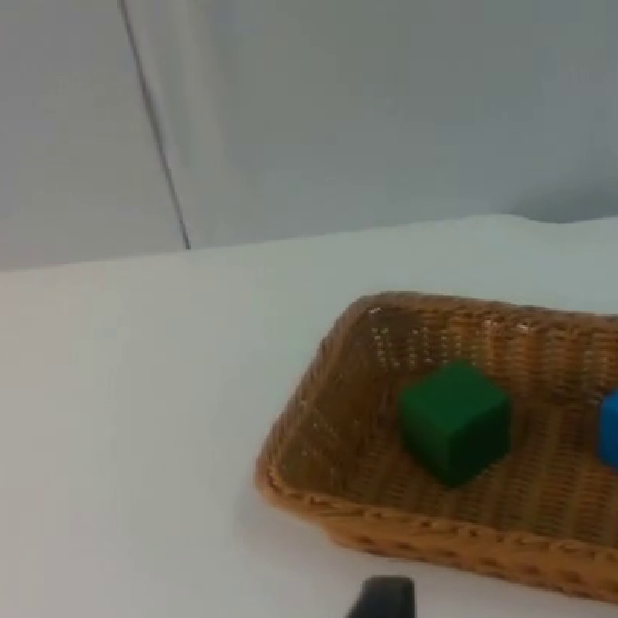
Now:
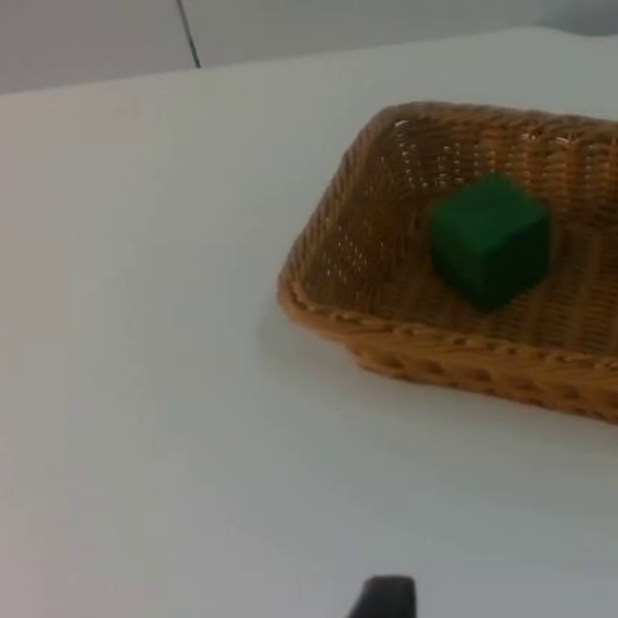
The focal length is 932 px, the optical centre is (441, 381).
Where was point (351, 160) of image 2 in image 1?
[328, 347]
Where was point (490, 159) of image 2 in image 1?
[457, 342]
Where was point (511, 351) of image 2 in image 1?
[473, 533]
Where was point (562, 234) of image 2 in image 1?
[523, 410]
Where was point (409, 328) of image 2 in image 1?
[379, 512]
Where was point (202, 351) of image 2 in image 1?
[183, 526]
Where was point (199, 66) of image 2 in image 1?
[187, 246]
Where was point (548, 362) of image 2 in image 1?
[507, 544]
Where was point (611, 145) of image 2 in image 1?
[566, 333]
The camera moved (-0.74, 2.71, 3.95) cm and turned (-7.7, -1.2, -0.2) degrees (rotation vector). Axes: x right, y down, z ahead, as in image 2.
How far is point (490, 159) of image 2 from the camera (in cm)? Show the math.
In image 1: (457, 342)
Lens distortion: small
Without the rotation = (457, 342) rotated by (7.7, 1.2, 0.2) degrees = (477, 215)
Shift in y = 215 - 159 = 56 px
Pixels from centre = 215 - 381 = -166 px
Depth = (focal length * move down - pixels from centre * move ahead) / shift = (932 * 2.71 - (-166) * 3.95) / 56 = (2525.72 - (-655.7)) / 56 = 3181.42 / 56 = 56.8 cm
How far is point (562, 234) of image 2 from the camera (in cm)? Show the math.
In image 1: (523, 410)
Lens distortion: small
Without the rotation = (523, 410) rotated by (7.7, 1.2, 0.2) degrees = (543, 285)
Shift in y = 285 - 234 = 51 px
Pixels from centre = 285 - 381 = -96 px
Depth = (focal length * move down - pixels from centre * move ahead) / shift = (932 * 2.71 - (-96) * 3.95) / 51 = (2525.72 - (-379.2)) / 51 = 2904.92 / 51 = 57.0 cm
